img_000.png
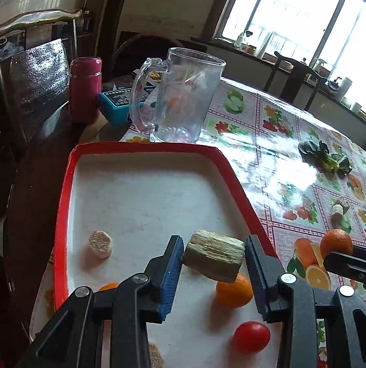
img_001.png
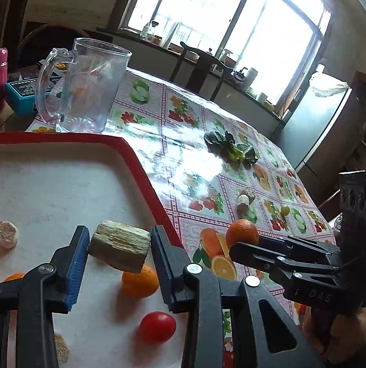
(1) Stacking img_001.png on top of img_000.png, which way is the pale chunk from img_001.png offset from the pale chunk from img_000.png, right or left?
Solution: Left.
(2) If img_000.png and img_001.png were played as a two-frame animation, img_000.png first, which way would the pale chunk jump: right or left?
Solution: Left.
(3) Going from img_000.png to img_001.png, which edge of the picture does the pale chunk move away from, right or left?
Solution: Right.
